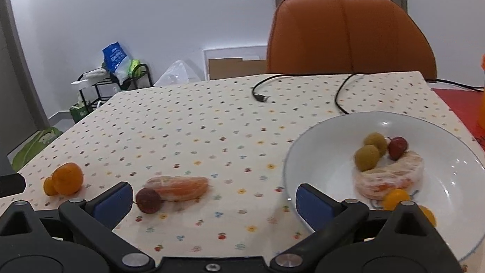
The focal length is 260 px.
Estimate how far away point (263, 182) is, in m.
0.26
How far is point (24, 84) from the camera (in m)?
2.16
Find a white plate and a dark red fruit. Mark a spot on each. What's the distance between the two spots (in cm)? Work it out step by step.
White plate: at (314, 150), depth ≈ 24.7 cm
Dark red fruit: at (148, 200), depth ≈ 24.1 cm
Gap across the image ≈ 17.0 cm
Depth gap = 24.7 - 24.1 = 0.6 cm
Straight-line distance = √(gap across the image² + depth gap²) = √(17.0² + 0.6²) = 17.0 cm
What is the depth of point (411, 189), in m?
0.18
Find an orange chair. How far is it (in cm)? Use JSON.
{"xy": [350, 38], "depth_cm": 58.3}
